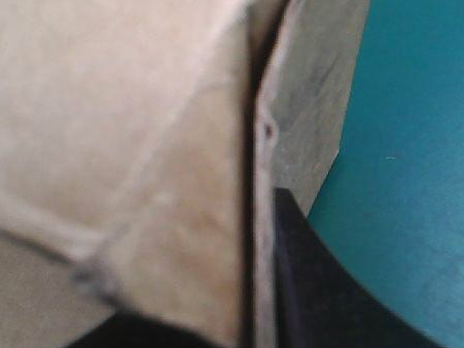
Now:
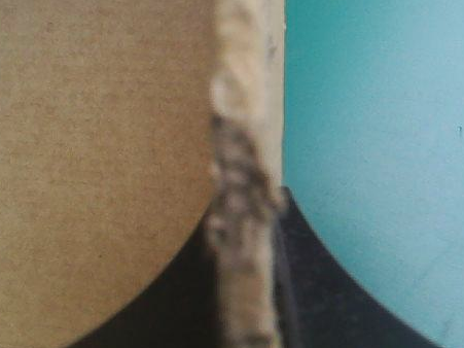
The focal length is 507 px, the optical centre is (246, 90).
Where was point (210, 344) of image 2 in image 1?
on the gripper
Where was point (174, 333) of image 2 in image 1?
on the gripper
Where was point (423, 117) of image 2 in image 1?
out of view
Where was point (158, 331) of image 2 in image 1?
on the gripper
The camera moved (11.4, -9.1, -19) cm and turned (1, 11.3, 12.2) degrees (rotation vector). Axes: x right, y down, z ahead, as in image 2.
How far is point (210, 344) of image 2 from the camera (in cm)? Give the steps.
Match in image 1: it moves with the camera, so can't triangulate
Depth ≈ 6.4 cm
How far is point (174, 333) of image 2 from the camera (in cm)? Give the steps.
Match in image 1: it moves with the camera, so can't triangulate
Depth ≈ 6.5 cm
